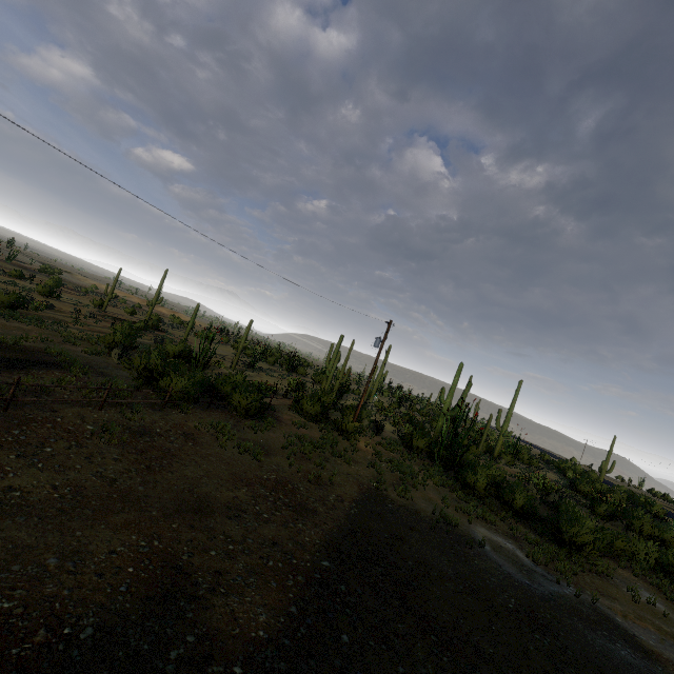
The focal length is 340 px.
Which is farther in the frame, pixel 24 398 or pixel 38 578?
pixel 24 398

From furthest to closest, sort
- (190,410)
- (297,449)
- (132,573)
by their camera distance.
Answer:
(297,449) > (190,410) > (132,573)

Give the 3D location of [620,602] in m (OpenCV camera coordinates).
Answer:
(10.26, 9.62, 12.19)

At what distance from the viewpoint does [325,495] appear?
11672mm

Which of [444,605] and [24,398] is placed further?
[24,398]

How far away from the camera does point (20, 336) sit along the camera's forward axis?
58.3 ft

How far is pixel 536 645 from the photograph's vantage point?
24.9ft

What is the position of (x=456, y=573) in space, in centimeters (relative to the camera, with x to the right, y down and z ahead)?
(335, 663, 945)

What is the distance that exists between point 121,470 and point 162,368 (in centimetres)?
792

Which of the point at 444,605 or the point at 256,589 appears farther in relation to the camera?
the point at 444,605

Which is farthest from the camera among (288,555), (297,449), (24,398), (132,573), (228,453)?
(297,449)

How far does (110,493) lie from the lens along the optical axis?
23.6ft

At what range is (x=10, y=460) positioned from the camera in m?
7.02

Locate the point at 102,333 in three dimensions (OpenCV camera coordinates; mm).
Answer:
(-21522, -339, 30953)

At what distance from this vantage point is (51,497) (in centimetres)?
636

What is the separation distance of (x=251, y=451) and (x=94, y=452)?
16.2 feet

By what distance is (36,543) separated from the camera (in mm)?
5211

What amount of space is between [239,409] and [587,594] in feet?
49.3

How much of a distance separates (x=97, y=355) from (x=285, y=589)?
19736 millimetres

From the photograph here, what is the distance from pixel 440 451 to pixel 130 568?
2131cm

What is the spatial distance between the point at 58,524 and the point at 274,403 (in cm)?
1709

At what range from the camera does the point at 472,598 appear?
848 cm

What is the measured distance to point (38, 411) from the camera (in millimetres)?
9578
